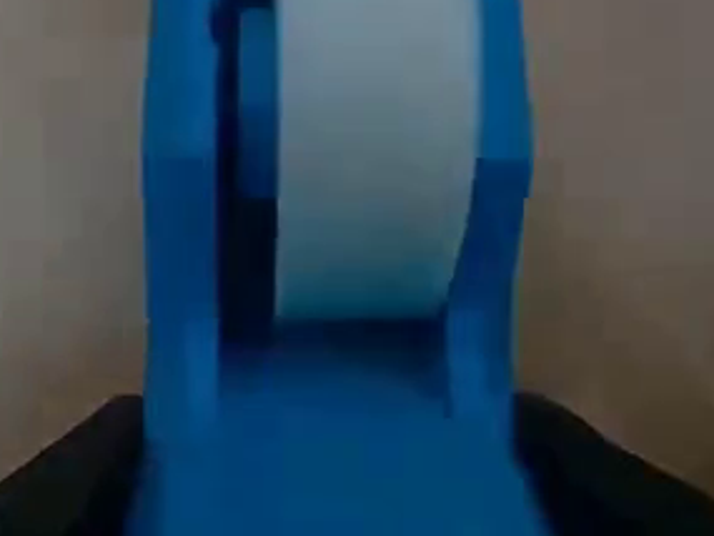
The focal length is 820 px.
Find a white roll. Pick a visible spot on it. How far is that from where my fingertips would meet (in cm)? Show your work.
Where the fingertips would meet: at (322, 429), depth ≈ 10.9 cm
White roll: at (379, 33), depth ≈ 7.6 cm
Ahead = object depth - fingertip depth = 7.6 - 10.9 = -3.3 cm
Right of the fingertips ≈ 0.2 cm
Down from the fingertips ≈ -4.2 cm
Straight-line distance = √(ahead² + right² + down²) = √((-3.3)² + 0.2² + (-4.2)²) = 5.3 cm
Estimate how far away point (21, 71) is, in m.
0.147
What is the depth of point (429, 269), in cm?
8.5
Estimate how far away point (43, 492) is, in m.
0.076
